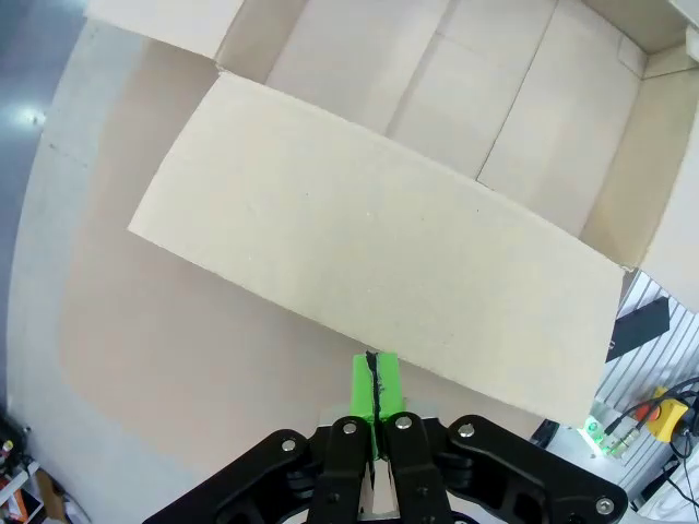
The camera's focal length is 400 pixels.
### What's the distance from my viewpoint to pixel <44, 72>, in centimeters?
118.7 centimetres.

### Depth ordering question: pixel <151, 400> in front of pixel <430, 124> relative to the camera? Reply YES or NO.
NO.

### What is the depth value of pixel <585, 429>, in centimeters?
52.2 centimetres.

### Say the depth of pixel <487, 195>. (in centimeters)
25.7 centimetres.

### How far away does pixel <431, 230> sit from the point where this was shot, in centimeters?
24.5 centimetres.

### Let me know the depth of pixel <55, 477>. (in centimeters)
164.9 centimetres.

